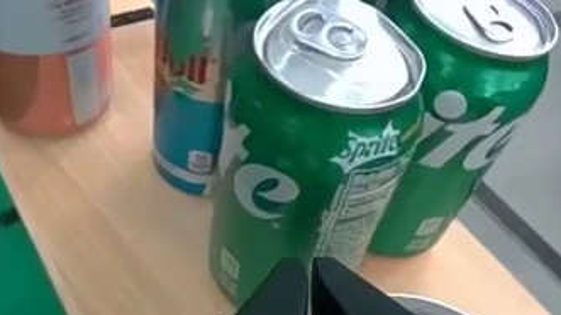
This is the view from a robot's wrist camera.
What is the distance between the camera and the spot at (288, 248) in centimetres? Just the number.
19
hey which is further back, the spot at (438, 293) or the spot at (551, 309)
spot at (551, 309)
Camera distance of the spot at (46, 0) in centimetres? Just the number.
22
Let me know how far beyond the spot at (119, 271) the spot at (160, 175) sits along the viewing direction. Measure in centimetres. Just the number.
4
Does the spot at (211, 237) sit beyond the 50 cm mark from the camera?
no
